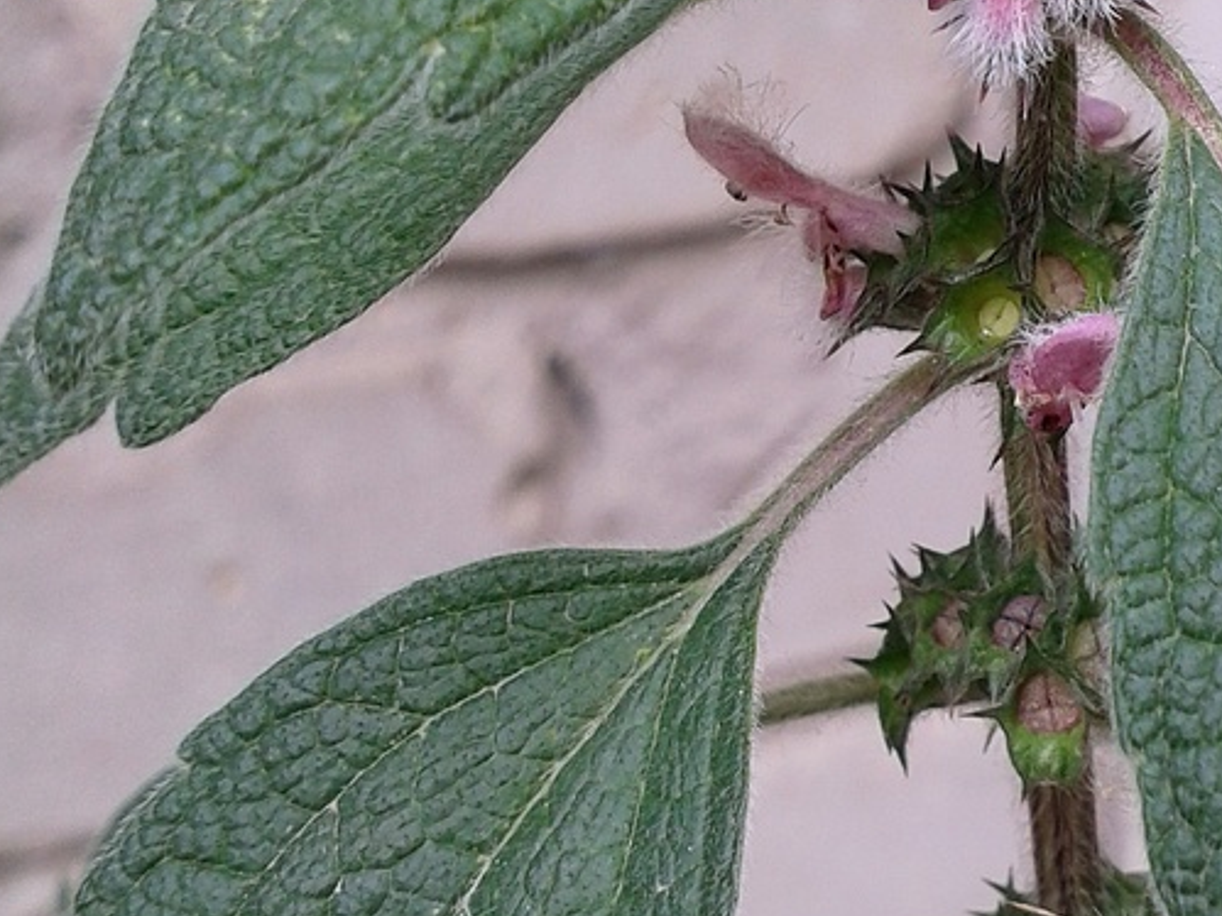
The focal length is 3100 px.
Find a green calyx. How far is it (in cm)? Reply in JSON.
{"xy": [985, 265], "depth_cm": 17.2}
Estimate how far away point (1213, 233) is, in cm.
15.7
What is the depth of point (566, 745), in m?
0.169
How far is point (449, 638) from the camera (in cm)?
17.0
